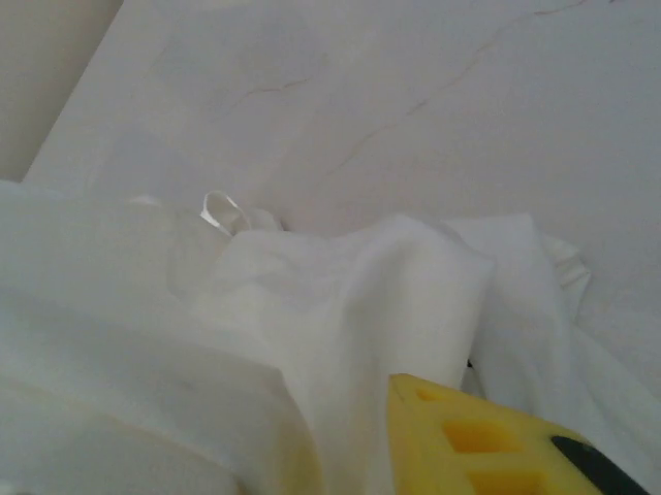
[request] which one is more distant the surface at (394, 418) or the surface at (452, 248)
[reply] surface at (452, 248)
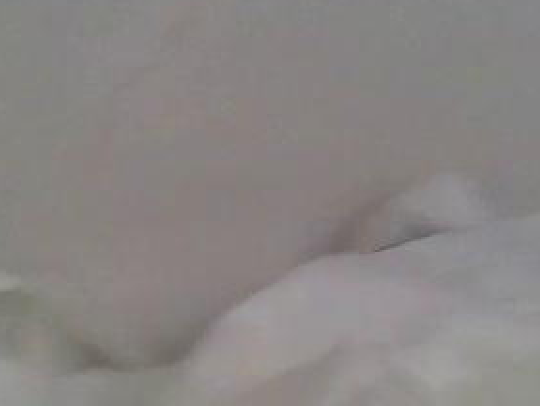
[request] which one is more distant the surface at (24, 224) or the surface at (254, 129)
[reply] surface at (254, 129)
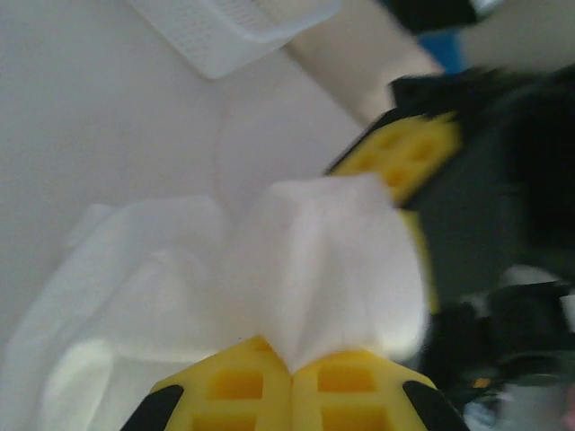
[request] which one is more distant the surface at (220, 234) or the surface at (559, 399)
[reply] surface at (559, 399)
